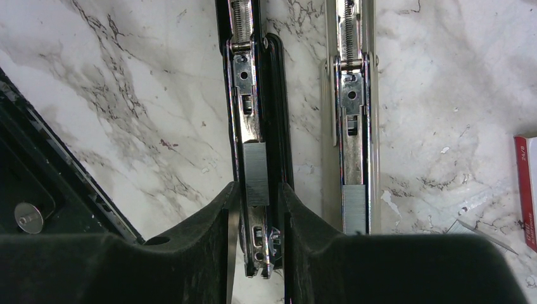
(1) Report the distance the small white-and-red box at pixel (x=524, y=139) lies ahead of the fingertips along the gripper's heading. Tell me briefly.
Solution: Around 1.6 centimetres to go.
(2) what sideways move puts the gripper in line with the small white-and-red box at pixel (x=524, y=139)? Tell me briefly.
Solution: 14.0 centimetres to the right or so.
